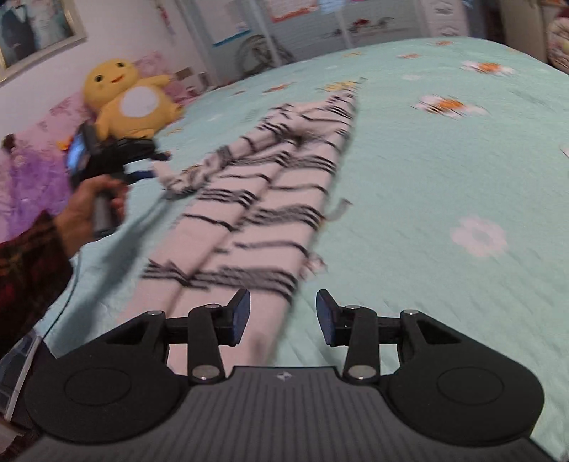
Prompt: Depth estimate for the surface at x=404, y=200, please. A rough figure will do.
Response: 26cm

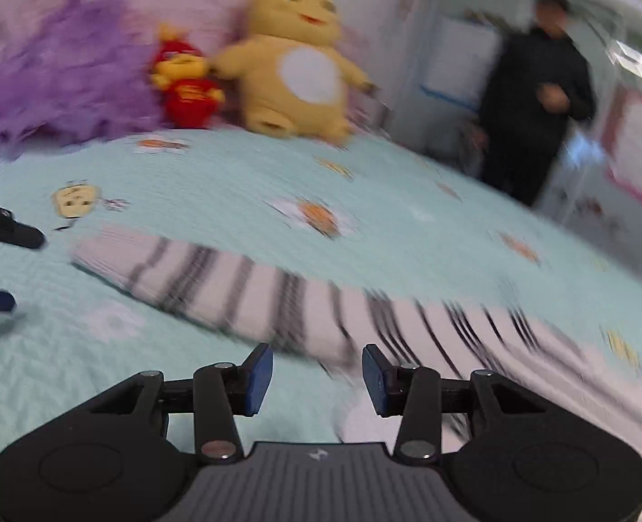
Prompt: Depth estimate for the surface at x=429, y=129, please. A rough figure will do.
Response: 211cm

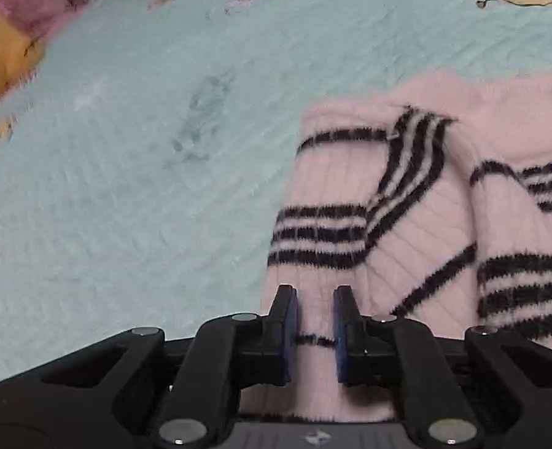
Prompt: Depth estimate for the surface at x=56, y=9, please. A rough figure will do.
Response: 129cm

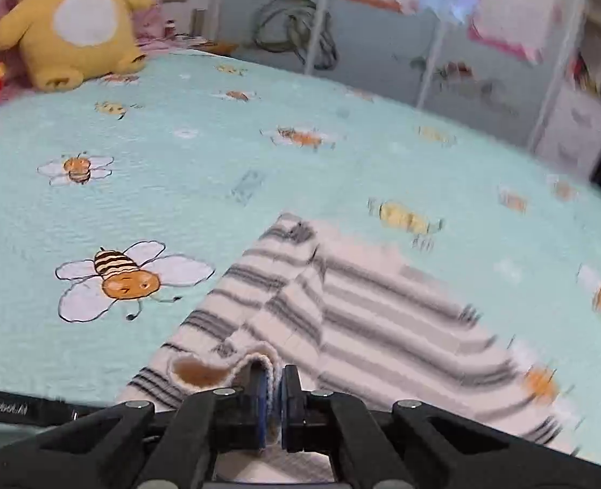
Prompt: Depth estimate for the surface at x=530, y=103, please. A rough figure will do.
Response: 185cm

